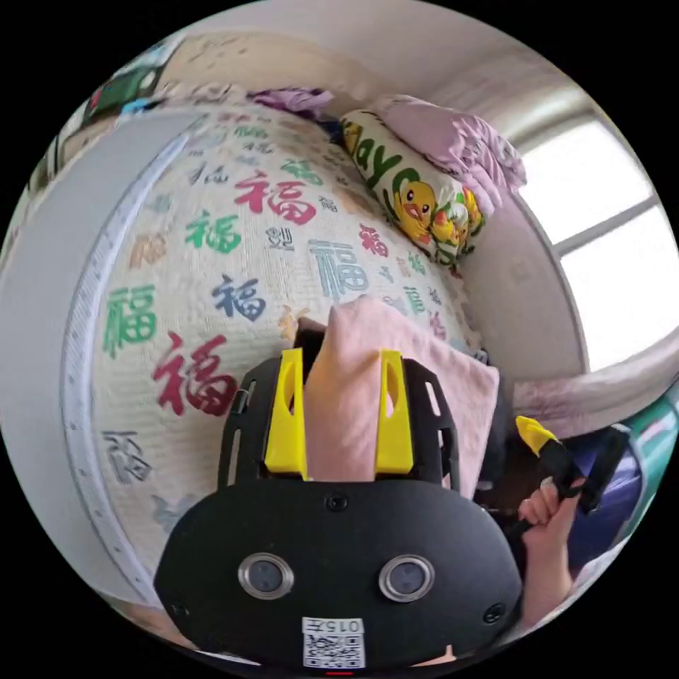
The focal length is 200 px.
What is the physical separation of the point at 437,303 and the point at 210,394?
2.544 feet

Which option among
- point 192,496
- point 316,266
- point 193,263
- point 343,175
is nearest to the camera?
point 192,496

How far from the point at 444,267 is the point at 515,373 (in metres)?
0.69

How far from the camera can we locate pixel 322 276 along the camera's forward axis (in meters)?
0.40

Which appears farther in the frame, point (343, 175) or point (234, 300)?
point (343, 175)

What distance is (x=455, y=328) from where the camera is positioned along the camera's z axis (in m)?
0.77

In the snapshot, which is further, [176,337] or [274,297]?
[274,297]

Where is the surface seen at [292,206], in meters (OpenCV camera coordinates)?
(-0.129, -0.353, 0.420)

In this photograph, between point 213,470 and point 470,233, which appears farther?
point 470,233

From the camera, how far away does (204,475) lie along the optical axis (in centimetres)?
18.5

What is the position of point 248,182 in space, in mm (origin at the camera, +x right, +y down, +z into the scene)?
(-242, -418, 366)

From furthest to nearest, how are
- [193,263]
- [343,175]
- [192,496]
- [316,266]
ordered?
1. [343,175]
2. [316,266]
3. [193,263]
4. [192,496]

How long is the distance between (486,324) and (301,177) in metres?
1.13

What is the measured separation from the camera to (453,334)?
73.1 centimetres

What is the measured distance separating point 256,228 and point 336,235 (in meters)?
0.21

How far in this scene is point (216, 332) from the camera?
25.1 cm

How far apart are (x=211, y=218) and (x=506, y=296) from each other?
127.9 centimetres

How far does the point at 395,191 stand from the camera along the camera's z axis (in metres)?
0.61

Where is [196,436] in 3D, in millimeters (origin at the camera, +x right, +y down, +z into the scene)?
(-188, 115, 197)

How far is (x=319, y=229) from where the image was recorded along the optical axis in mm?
446

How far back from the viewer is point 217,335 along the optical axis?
9.87 inches

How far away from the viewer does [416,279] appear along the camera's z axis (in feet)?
2.22

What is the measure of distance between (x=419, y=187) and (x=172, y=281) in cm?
76.6
